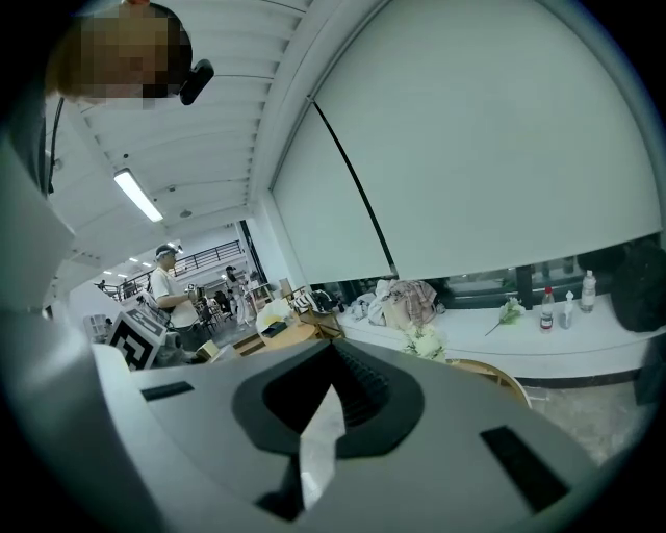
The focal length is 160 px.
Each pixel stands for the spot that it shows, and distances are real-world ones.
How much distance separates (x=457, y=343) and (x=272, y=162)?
9.403ft

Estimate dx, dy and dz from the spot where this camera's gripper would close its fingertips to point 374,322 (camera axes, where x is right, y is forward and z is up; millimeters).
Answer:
(348, 1127, -434)

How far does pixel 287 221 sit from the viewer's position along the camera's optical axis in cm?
252.6

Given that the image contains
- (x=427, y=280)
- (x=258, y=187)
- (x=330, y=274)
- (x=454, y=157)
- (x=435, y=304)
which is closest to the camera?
(x=454, y=157)

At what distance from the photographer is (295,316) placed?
1.886 m

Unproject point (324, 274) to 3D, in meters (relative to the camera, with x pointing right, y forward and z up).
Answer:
(-0.119, 2.156, -0.153)

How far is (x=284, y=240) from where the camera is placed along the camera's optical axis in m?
2.683

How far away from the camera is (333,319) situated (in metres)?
1.862

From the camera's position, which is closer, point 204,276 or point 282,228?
point 282,228

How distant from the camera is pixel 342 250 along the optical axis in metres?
1.647

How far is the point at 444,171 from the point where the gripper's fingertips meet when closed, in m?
1.007

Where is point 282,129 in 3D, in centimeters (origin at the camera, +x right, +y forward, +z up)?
(-59.3, 148.8, 158.0)

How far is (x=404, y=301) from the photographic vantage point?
39.24 inches

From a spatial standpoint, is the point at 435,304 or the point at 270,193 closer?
the point at 435,304

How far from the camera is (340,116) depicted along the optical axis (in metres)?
1.020

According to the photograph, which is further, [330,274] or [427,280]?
[330,274]

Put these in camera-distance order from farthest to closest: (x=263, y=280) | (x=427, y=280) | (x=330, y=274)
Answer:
(x=263, y=280) > (x=330, y=274) > (x=427, y=280)

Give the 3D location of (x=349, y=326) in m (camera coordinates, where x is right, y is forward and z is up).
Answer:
(0.179, 1.656, -0.694)

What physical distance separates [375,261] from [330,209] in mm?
705

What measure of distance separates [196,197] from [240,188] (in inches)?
35.03

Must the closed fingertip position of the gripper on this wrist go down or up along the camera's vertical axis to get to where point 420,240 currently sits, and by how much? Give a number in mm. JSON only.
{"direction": "up", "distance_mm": 199}

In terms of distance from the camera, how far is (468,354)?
0.631 meters

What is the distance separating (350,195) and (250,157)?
2019 millimetres

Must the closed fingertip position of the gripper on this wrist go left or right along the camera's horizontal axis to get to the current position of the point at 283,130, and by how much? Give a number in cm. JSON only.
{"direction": "left", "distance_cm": 57.9}

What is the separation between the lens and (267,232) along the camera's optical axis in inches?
113.66

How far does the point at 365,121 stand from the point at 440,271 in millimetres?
1166

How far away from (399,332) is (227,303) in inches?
230.32
